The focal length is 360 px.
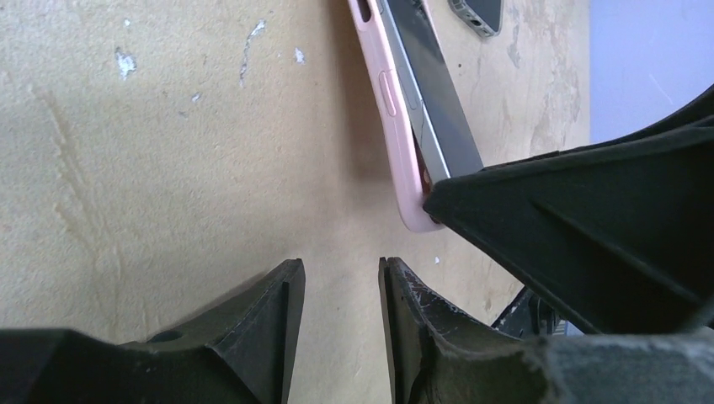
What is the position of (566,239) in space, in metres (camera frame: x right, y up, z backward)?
(0.063, -0.011, -0.111)

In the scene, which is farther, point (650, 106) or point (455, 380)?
point (650, 106)

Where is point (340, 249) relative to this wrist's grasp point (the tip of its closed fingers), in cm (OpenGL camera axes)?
(-0.3, 0.2, -3.7)

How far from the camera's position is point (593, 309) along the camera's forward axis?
109 mm

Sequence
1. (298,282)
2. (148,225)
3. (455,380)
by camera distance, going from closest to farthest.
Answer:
(455,380) < (148,225) < (298,282)

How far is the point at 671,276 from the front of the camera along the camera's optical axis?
0.316 ft

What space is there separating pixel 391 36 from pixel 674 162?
0.100 meters

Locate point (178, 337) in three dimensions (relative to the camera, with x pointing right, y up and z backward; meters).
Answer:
(-0.036, -0.026, -0.071)

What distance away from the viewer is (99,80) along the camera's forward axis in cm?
10.7

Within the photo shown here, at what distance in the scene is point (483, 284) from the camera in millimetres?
320

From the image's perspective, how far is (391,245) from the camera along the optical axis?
0.710 feet

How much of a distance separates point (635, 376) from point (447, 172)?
0.108m

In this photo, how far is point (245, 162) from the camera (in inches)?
5.67

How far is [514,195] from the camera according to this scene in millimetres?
118

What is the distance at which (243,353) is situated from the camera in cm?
7.4

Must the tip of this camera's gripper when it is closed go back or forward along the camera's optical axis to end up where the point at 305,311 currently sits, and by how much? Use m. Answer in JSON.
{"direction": "forward", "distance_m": 0.022}

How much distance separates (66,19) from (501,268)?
34.8 centimetres

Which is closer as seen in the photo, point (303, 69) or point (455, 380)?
point (455, 380)

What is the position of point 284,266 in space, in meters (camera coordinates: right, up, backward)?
(-0.028, -0.022, -0.130)

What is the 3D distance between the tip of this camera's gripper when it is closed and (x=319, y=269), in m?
0.031

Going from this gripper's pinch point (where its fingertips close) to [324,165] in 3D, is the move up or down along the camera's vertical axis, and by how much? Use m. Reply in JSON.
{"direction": "up", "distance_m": 0.044}

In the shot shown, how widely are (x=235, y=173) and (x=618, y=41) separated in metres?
0.699

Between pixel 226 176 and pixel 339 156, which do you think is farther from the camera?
pixel 339 156

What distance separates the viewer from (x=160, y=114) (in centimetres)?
12.0

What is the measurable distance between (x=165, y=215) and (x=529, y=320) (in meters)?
0.397

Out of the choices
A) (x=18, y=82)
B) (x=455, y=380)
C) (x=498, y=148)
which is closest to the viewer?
(x=455, y=380)

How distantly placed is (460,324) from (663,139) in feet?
0.237
